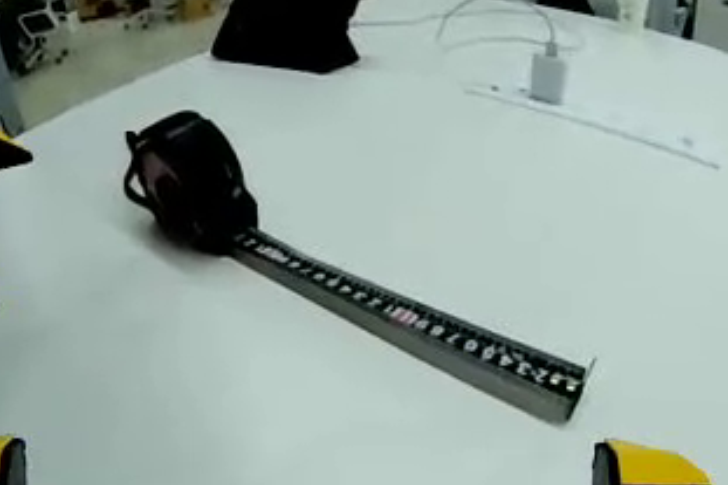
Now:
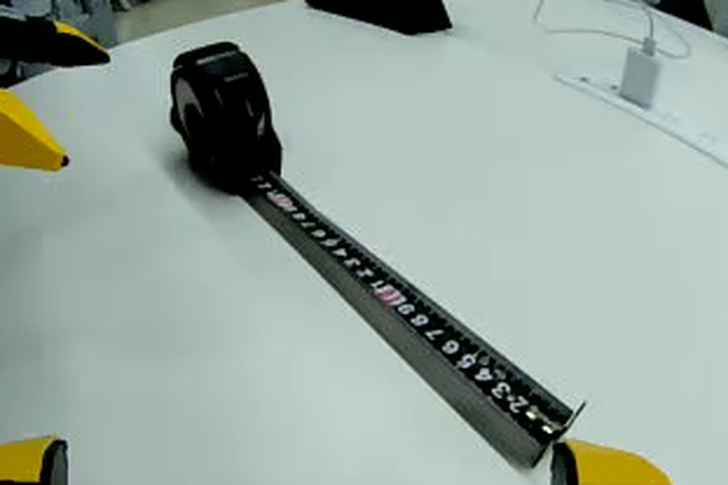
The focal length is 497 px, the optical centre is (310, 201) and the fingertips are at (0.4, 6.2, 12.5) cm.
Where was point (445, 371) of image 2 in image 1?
[471, 365]
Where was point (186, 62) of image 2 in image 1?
[151, 136]
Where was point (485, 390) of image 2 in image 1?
[512, 371]
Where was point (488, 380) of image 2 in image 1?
[510, 364]
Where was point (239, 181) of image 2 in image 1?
[225, 243]
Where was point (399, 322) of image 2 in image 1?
[417, 336]
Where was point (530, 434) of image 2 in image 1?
[558, 394]
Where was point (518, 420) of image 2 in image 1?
[546, 387]
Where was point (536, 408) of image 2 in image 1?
[557, 374]
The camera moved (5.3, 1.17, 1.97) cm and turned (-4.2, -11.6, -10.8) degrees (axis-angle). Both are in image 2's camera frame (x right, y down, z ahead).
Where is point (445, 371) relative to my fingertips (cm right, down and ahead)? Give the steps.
Match in image 1: (471, 365)
Lens distortion: significant, but it mostly cancels in the depth
Corrected for the turn = (471, 365) rotated by (4.2, 11.6, 10.8) degrees = (552, 376)
Parallax in x = 552 - 445 = 107 px
Pixels from centre = 552 - 310 = 242 px
Depth = (focal length * move right - pixels from centre * move ahead) / parallax = (497 * 5.3 - 242 * 1.97) / 107 = (2634.1 - 476.74) / 107 = 2157.36 / 107 = 20.2 cm
Right of the camera: about 5.9 cm
Down from the camera: about 7.4 cm
Offset = (right, down, depth) - fingertips = (5.9, 7.4, 20.2) - (0.4, 6.2, 12.5) = (5.5, 1.2, 7.7) cm
Would the fingertips close on that exact spot? no
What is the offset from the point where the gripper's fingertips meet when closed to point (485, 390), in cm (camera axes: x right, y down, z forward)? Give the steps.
Match in image 1: (512, 371)
Lens distortion: significant, but it mostly cancels in the depth
Corrected for the turn = (512, 371) rotated by (4.2, 11.6, 10.8) degrees = (597, 394)
Parallax in x = 597 - 485 = 112 px
Pixels from centre = 597 - 310 = 287 px
Depth = (focal length * move right - pixels from centre * move ahead) / parallax = (497 * 5.3 - 287 * 1.97) / 112 = (2634.1 - 565.39) / 112 = 2068.71 / 112 = 18.5 cm
Right of the camera: about 7.2 cm
Down from the camera: about 7.7 cm
Offset = (right, down, depth) - fingertips = (7.2, 7.7, 18.5) - (0.4, 6.2, 12.5) = (6.8, 1.5, 6.0) cm
Would the fingertips close on that exact spot? no
